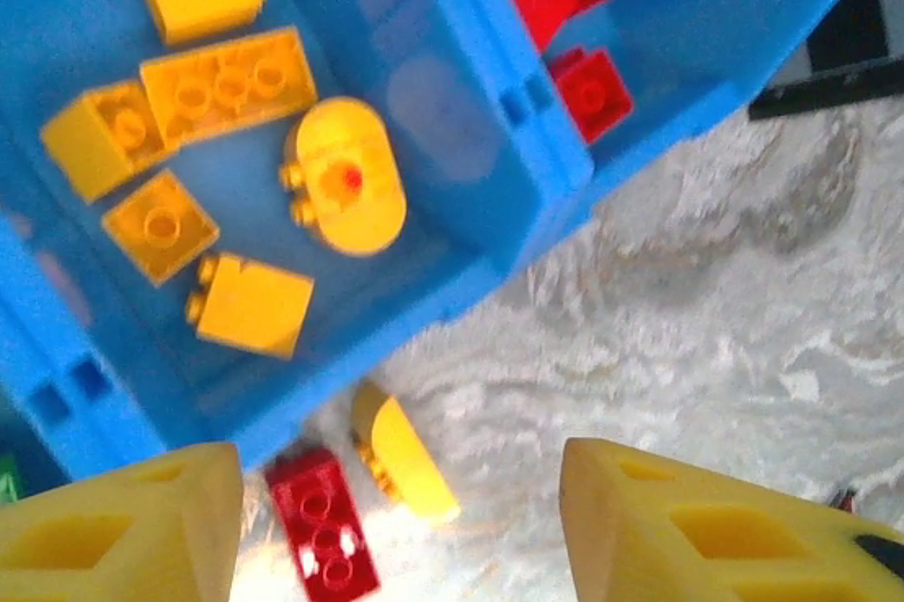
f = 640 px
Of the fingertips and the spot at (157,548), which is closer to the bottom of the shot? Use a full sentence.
The spot at (157,548) is closer to the bottom edge than the fingertips.

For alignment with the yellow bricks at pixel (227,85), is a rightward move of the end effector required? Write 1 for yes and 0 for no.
0

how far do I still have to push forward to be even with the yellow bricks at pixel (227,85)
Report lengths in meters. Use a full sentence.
The along-axis distance from the fingertips to the yellow bricks at pixel (227,85) works out to 0.19 m.

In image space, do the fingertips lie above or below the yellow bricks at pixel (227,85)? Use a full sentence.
The fingertips appear below the yellow bricks at pixel (227,85) in the image.

